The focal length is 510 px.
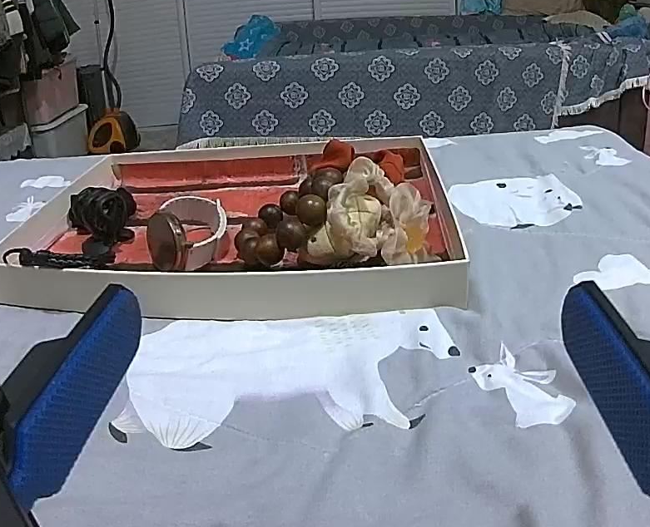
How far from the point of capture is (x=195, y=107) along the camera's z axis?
154.8 cm

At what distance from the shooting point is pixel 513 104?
1.57 m

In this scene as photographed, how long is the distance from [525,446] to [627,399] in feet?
0.46

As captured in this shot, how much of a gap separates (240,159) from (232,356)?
0.922 ft

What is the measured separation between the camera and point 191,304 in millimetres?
305

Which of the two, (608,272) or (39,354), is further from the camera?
(608,272)

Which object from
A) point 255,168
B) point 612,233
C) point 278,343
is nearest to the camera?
point 278,343

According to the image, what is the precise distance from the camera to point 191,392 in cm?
25.5

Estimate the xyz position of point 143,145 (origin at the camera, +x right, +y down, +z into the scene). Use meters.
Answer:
(-1.213, -0.739, 3.204)

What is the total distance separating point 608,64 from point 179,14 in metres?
2.85

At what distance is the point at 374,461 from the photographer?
208 mm

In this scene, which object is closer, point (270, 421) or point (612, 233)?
point (270, 421)

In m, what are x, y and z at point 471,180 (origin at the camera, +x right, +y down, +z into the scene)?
(0.134, -0.073, 0.453)

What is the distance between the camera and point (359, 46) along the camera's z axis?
8.992 ft

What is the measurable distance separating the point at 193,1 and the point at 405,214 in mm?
3473

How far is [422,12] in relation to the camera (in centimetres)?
321.9

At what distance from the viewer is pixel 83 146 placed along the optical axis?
10.069 ft

